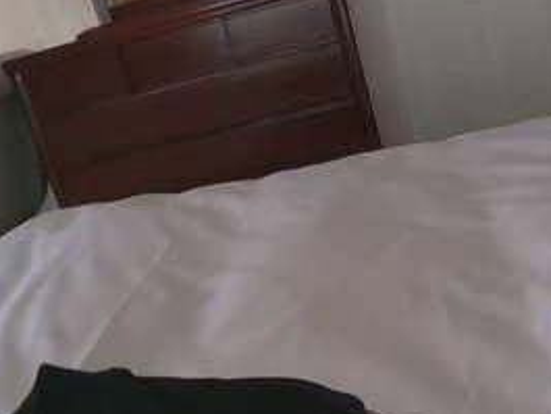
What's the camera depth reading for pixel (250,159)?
I'd estimate 281.5 cm.

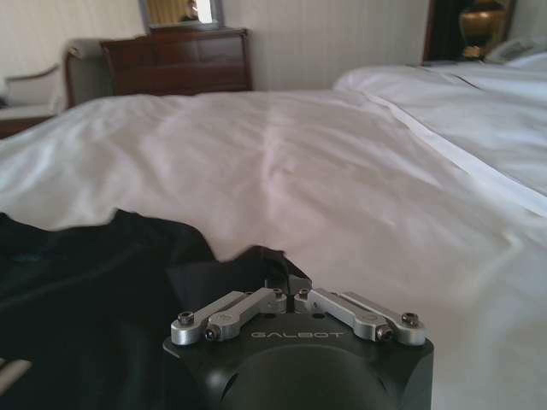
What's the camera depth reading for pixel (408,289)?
I'd estimate 29.0 cm.

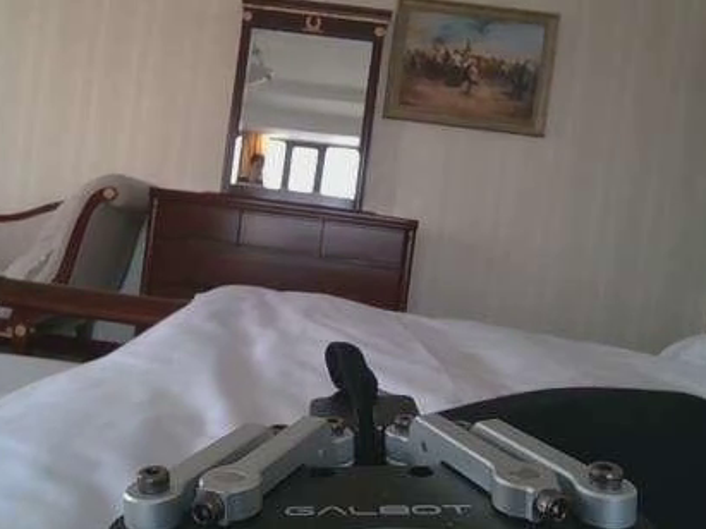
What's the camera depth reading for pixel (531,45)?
I'd estimate 339.4 cm.

